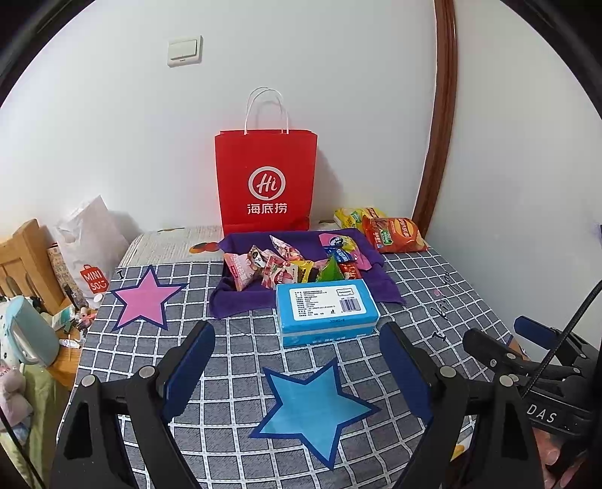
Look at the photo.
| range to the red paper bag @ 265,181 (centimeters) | 49.9 |
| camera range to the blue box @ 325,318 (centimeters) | 33.2 |
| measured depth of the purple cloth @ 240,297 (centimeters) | 38.8 |
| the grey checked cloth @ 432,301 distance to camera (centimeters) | 44.1 |
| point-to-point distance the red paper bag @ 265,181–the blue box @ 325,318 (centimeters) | 33.4 |
